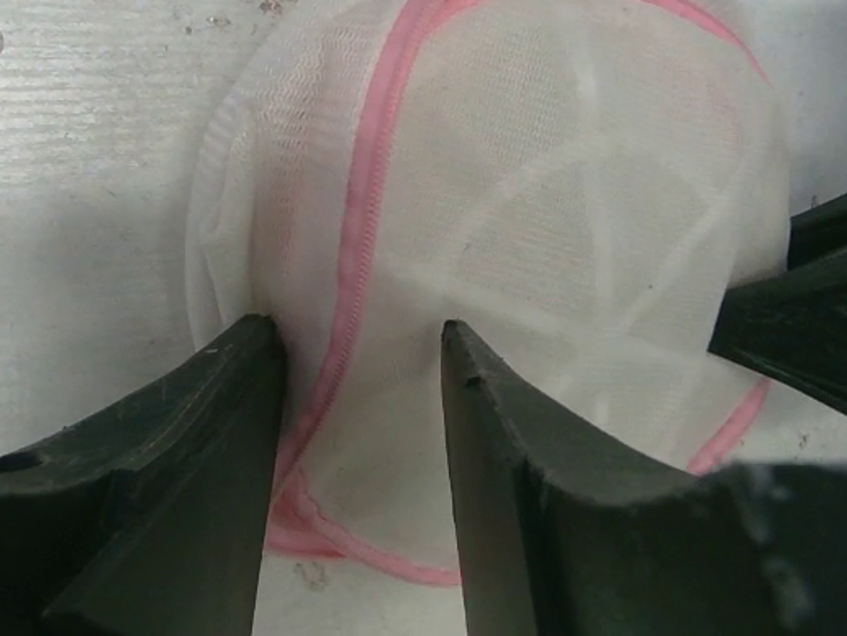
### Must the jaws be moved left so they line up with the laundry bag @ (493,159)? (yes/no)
No.

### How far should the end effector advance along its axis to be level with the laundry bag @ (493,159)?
Roughly 2.8 centimeters.

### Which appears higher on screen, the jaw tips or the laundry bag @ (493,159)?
The laundry bag @ (493,159).

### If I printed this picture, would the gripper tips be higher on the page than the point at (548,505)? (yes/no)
Yes.

